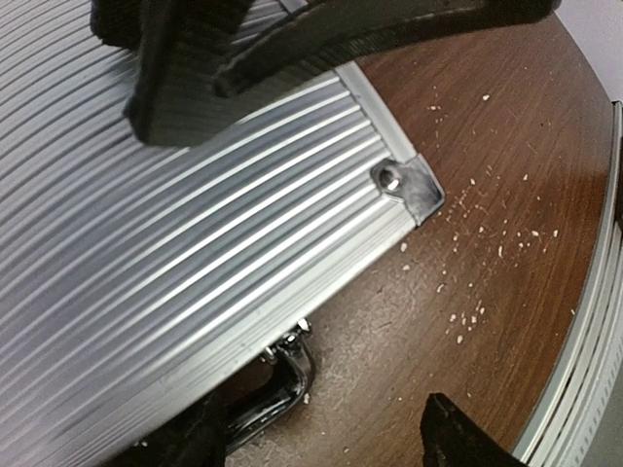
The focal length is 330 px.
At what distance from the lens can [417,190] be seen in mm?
84

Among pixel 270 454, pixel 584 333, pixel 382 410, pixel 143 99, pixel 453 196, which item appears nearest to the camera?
pixel 143 99

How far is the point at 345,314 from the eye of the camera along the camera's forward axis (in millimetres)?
140

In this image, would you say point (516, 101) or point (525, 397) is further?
point (516, 101)

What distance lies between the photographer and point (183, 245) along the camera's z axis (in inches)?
2.42

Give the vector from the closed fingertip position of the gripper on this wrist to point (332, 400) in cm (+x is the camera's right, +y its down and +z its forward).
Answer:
(0.4, 1.6, 4.0)

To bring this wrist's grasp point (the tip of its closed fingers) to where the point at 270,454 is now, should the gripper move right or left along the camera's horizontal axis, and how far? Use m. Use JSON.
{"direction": "left", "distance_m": 0.022}

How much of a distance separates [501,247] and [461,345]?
68 mm

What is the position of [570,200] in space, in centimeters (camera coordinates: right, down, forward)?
(22.1, -3.8, 23.0)

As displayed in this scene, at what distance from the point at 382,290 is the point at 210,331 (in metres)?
0.10

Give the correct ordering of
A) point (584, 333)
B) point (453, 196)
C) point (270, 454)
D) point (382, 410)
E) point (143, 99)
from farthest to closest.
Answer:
point (584, 333)
point (453, 196)
point (382, 410)
point (270, 454)
point (143, 99)

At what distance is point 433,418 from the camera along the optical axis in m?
0.08

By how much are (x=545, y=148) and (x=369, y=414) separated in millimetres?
248

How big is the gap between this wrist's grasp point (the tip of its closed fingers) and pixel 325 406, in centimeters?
4.2

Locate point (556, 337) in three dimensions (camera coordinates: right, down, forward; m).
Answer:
(0.180, 0.071, 0.199)

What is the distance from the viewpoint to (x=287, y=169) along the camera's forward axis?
7.2 cm

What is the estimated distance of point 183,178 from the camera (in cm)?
6.3

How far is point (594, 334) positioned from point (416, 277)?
9.12 inches

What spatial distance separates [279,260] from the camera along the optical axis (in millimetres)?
68

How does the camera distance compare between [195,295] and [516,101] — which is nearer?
[195,295]

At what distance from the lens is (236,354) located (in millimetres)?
62

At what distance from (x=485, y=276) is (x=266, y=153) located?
155 mm

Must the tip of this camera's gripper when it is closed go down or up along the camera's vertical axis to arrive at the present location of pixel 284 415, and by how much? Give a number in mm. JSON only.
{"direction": "down", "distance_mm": 19}

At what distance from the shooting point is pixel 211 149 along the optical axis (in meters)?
0.07

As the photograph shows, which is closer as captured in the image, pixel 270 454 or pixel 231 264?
pixel 231 264

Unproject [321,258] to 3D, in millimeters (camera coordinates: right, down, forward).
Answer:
(0, 3, 72)

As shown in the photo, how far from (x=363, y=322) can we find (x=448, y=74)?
17.0cm
